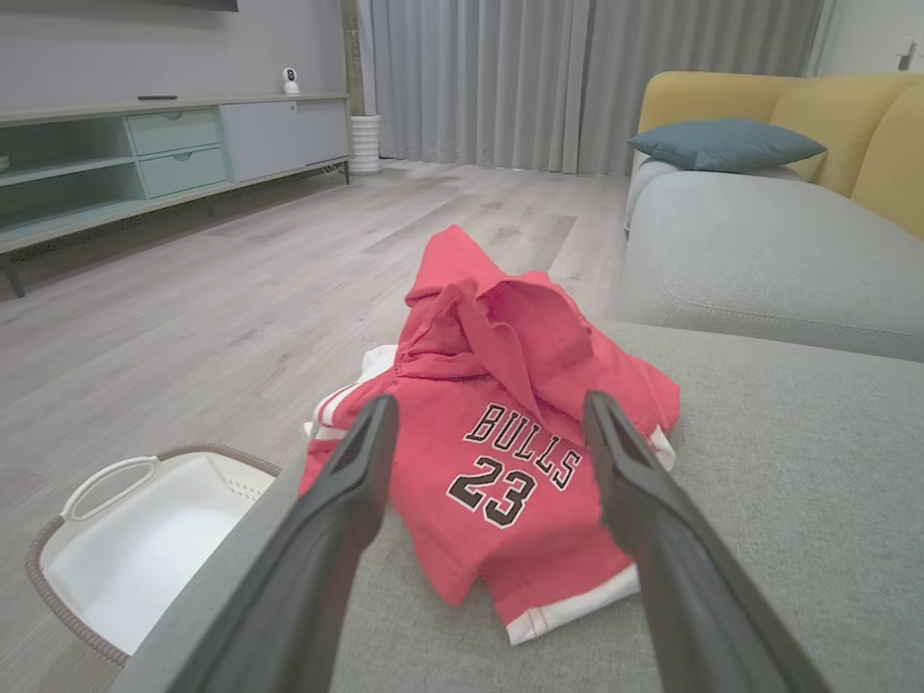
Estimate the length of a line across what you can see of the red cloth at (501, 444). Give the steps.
Actual span ~ 14.3 cm
Edge pixels: (421, 565), (585, 319)
Span in pixels = sqrt((585 - 421)**2 + (565 - 319)**2) = 296 px
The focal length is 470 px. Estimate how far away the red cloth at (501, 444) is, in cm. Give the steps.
Distance from the camera = focal length * actual span / span in pixels = 470 * 14.3 / 296 = 22.7 cm
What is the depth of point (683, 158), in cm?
156.3
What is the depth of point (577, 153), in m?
3.557
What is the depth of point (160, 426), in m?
0.902
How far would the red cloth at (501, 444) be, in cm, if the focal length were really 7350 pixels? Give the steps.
Distance from the camera = focal length * actual span / span in pixels = 7350 * 14.3 / 296 = 355.1 cm
